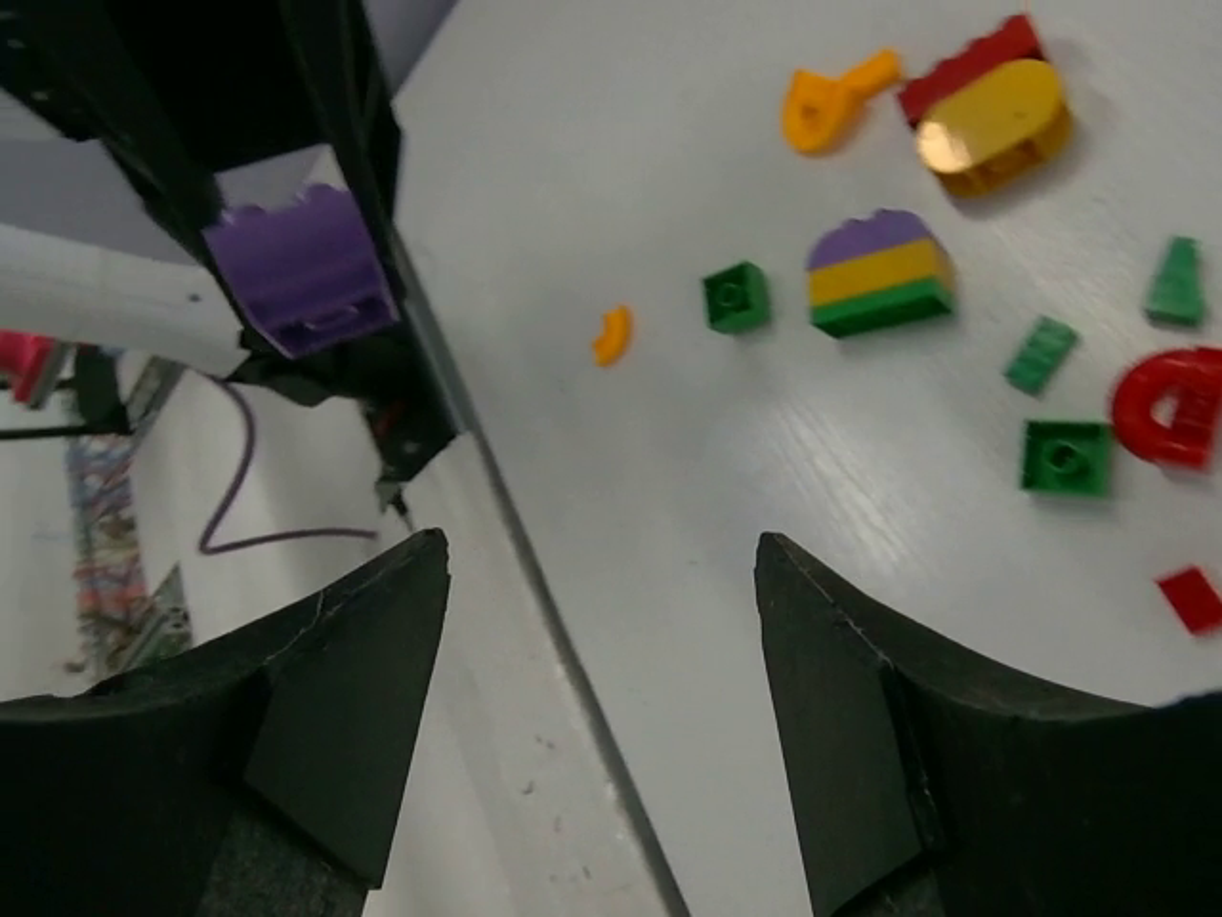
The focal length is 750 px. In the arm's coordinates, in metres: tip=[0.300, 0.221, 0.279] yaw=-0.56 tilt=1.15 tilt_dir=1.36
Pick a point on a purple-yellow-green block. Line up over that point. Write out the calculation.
Purple-yellow-green block: pixel (881, 272)
Spot straight below the gripper: (962, 563)
Offset right in the picture ≈ -0.019 m
Offset up in the picture ≈ 0.140 m
Picture right, in the arm's axes = (cos(yaw), sin(yaw)) = (cos(-0.56), sin(-0.56)) = (0.847, -0.531)
Picture up, in the arm's axes = (-sin(yaw), cos(yaw)) = (0.531, 0.847)
Move = offset right × picture right + offset up × picture up = -0.019 × (0.847, -0.531) + 0.140 × (0.531, 0.847) = (0.058, 0.129) m
Target = tip + move = (0.300, 0.221) + (0.058, 0.129) = (0.358, 0.350) m
Distance to move = √(0.058² + 0.129²) = 0.141 m
Lined up before the move (within 0.02 m)? 0.141 ≥ 0.02, so no
